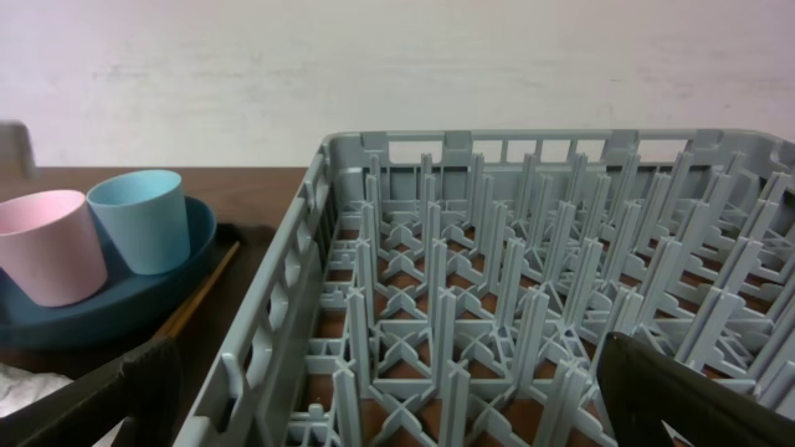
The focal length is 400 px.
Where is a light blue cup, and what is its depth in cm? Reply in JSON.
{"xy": [133, 209], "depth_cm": 33.2}
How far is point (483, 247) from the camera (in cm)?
41.8
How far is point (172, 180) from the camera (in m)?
0.375
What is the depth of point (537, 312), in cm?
24.2
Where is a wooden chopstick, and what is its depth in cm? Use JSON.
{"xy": [175, 323], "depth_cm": 32.7}
